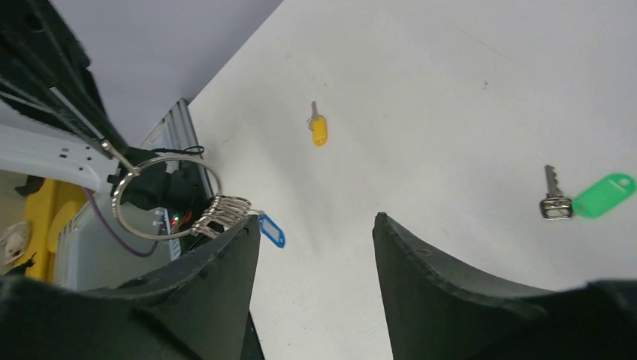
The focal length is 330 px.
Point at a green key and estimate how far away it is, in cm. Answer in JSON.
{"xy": [605, 195], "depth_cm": 26.8}
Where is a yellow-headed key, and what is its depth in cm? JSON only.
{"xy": [317, 120], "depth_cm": 48.6}
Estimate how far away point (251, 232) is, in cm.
12.9
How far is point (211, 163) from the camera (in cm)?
61.6
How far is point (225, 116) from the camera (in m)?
0.65
